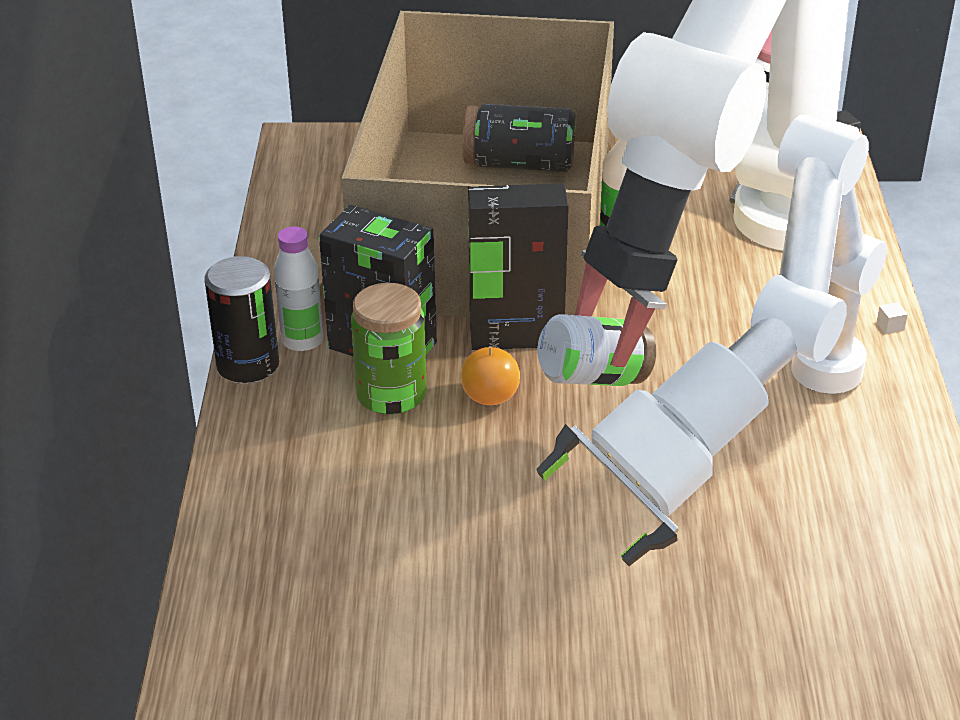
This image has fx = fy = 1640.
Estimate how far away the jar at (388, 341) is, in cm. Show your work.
Actual size ≈ 13.3 cm
Opposite edges: (386, 283), (391, 414)
Size in the image = sqrt((391 - 386)^2 + (414 - 283)^2) = 131 px
Distance = focal length * actual size / size in the image = 1640 * 13.3 / 131 = 166.5 cm
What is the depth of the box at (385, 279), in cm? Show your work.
Actual size ≈ 11.5 cm
Opposite edges: (323, 281), (434, 278)
Size in the image = sqrt((434 - 323)^2 + (281 - 278)^2) = 111 px
Distance = focal length * actual size / size in the image = 1640 * 11.5 / 111 = 169.9 cm
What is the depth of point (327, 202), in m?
1.983
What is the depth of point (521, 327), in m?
1.741
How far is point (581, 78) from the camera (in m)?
2.026
